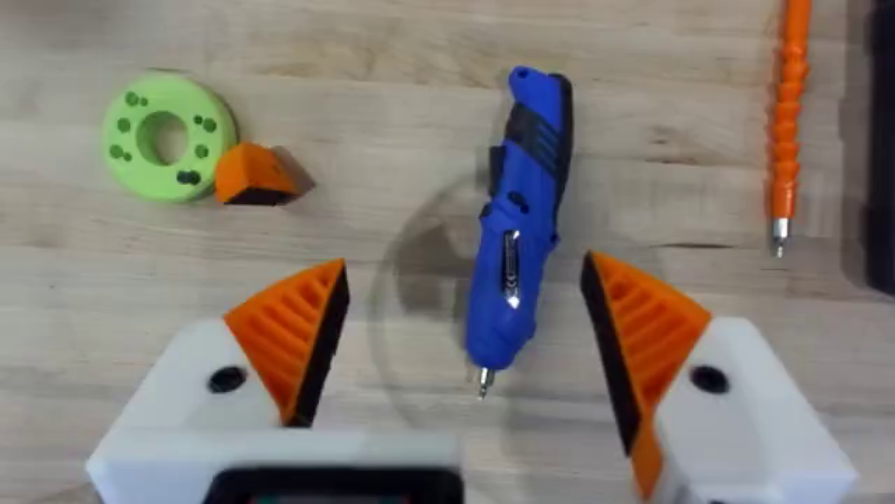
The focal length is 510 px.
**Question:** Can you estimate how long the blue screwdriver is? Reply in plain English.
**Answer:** The physical length of the blue screwdriver comes to roughly 20.5 cm.

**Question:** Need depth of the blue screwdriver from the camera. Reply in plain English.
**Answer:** Measured from the camera, the blue screwdriver is 33.7 cm away.

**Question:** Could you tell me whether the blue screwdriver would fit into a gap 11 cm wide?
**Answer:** yes

